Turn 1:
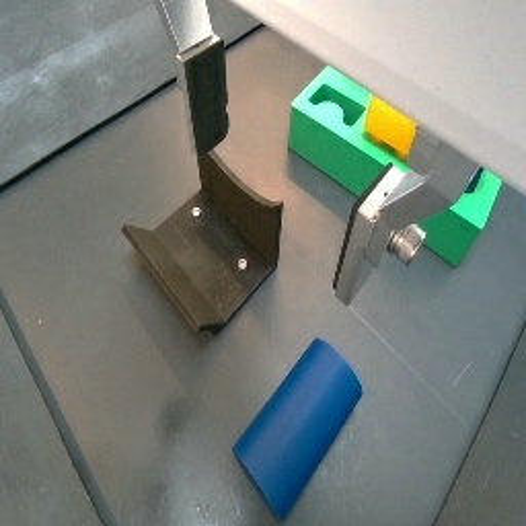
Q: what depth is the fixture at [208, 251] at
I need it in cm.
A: 34.5 cm
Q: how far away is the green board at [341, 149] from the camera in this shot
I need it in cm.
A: 37.2 cm
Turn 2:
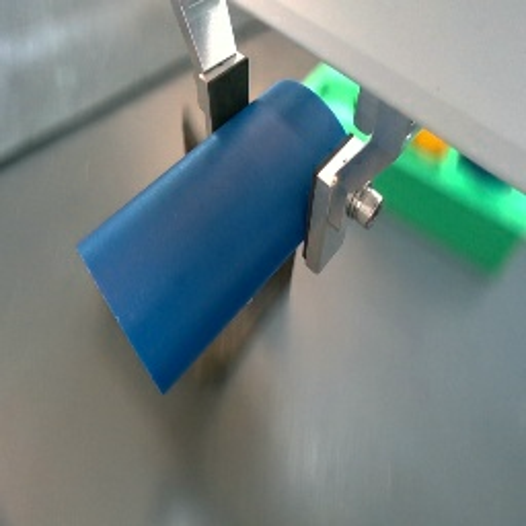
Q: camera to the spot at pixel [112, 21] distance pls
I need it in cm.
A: 39.7 cm
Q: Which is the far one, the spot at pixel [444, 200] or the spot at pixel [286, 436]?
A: the spot at pixel [444, 200]
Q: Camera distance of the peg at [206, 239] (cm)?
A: 11.5 cm
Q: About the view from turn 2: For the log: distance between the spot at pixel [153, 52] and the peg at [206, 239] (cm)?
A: 39.0 cm
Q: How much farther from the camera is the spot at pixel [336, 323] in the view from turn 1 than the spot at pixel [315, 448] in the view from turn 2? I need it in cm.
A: 10.3 cm
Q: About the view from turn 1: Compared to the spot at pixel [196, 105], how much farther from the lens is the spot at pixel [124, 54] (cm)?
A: 30.0 cm
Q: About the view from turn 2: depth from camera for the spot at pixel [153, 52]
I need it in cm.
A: 42.5 cm
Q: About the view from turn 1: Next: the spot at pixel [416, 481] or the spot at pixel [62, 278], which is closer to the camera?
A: the spot at pixel [416, 481]
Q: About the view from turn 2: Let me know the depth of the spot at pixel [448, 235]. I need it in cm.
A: 30.6 cm
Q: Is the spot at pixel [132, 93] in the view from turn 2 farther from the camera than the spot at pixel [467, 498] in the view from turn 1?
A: yes
